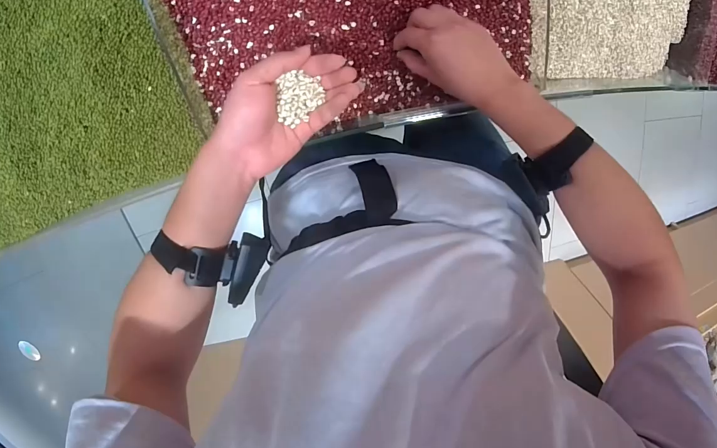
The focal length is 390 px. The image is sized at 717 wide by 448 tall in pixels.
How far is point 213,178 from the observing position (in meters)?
0.316

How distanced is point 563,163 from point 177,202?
360 millimetres

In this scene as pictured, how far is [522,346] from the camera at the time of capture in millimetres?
257

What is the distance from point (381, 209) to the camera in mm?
364

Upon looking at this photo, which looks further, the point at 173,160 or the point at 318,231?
the point at 173,160

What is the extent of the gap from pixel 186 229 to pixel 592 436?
1.147 ft

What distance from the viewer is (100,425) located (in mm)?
210

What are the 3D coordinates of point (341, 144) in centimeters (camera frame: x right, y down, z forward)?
(-2.3, -10.9, 52.4)

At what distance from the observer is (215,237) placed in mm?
334

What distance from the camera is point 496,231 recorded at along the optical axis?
369 millimetres

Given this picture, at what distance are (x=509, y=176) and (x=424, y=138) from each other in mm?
548

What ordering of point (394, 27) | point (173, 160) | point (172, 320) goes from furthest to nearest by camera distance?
point (173, 160) > point (394, 27) > point (172, 320)

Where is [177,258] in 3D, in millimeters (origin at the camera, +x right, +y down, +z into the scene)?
(-157, 28, 309)

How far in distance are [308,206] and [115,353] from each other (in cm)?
26.1

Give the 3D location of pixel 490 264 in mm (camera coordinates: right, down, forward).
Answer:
(117, 34, 326)

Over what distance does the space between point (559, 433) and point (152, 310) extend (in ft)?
1.079

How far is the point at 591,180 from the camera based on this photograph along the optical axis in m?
0.307

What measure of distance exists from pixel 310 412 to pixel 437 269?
15.1 cm

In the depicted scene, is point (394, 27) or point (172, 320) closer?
point (172, 320)

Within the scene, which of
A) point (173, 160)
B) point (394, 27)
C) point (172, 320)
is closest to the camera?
point (172, 320)

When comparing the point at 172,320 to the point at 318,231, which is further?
the point at 318,231

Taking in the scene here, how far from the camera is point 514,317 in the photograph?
0.286 meters

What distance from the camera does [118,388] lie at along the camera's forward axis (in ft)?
0.918
